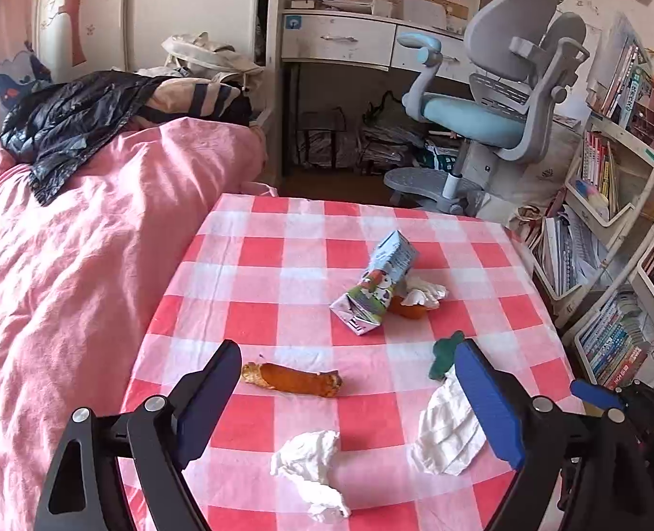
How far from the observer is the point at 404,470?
203mm

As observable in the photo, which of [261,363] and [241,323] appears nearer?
[261,363]

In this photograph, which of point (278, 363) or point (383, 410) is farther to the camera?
point (278, 363)

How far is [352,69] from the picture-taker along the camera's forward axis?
4.421 ft

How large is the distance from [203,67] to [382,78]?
1025 mm

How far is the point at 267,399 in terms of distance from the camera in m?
0.247

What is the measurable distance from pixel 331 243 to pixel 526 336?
292 mm

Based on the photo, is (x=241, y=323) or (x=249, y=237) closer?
(x=241, y=323)

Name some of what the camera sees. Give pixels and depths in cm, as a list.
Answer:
- crumpled tissue (313, 471): 19.5 cm
- table (262, 259): 37.5 cm
- carton (377, 285): 28.9 cm
- flat napkin (449, 428): 22.0 cm
- peel (291, 379): 24.9 cm

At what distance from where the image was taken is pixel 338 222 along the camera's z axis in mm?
438

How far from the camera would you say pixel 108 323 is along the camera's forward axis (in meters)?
0.253

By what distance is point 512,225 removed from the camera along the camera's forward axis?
2.965ft

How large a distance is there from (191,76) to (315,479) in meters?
1.058

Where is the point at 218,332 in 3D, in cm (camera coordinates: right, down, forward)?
(-11.6, 7.1, 29.4)

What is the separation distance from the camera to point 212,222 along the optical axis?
0.414 meters

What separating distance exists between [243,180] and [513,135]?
0.665 m

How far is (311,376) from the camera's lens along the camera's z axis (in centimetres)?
25.4

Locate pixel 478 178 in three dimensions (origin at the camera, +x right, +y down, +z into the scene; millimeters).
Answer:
(652, -378, 1120)
